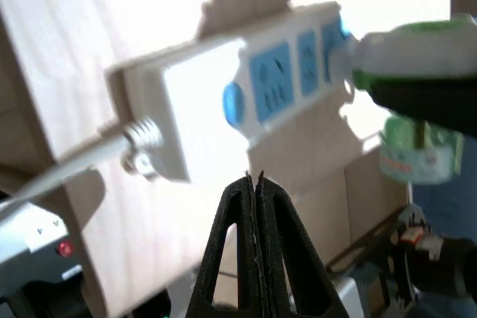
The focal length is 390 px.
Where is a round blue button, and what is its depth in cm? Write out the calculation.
Pixel: (233, 91)
Edges: (232, 82), (235, 126)
Size in the image = √((235 - 232)² + (126 - 82)²) = 44 px
True size ≈ 2.1 cm
Depth = focal length · true size / size in the image = 390 · 2.1 / 44 = 18.6 cm
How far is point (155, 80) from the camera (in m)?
0.166
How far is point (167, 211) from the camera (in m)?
0.202
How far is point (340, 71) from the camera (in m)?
0.249
